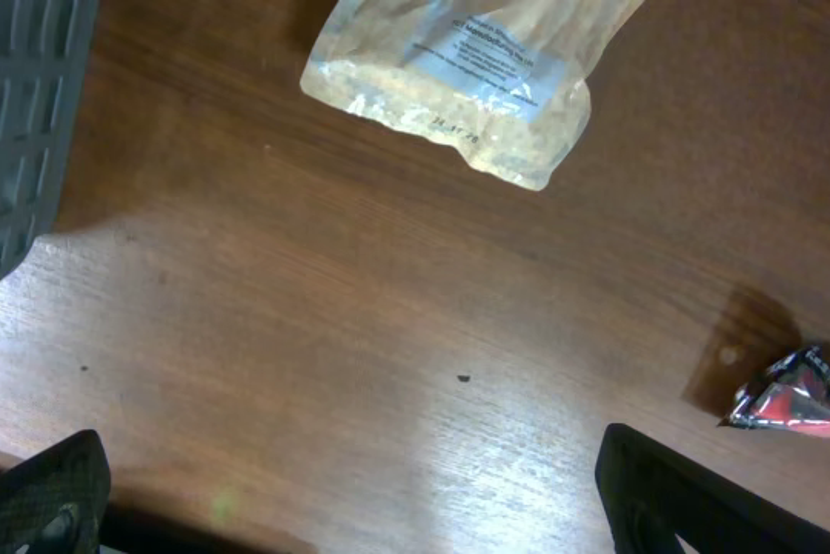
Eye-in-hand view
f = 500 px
Prompt: How much do the fingers need to go left or right to get in line with the bag @ (463, 70)? Round it. Say it as you would aloud.
Response: Right: five centimetres.

Prompt: fingertips to the bag @ (463, 70), forward component along the gripper's pointing direction only? Round it. Say it as you would aloud.
Response: Nineteen centimetres.

Prompt: If I want the jaws centered on the bag @ (463, 70) vertically in the wrist view, how far up or down do I go? Round it. Say it as you would aloud.
Response: Up: six centimetres.

